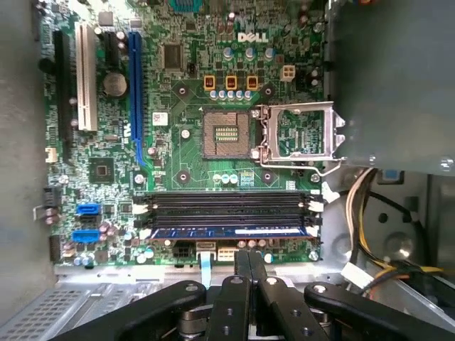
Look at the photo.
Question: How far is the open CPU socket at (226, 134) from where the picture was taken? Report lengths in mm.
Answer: about 247 millimeters

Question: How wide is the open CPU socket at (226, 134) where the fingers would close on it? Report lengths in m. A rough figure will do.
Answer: about 0.04 meters

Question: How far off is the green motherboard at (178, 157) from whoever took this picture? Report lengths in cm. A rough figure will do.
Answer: about 25 centimeters

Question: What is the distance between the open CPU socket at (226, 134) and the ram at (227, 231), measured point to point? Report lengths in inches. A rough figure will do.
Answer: about 3 inches

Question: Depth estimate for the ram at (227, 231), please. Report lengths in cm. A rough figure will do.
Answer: about 24 centimeters

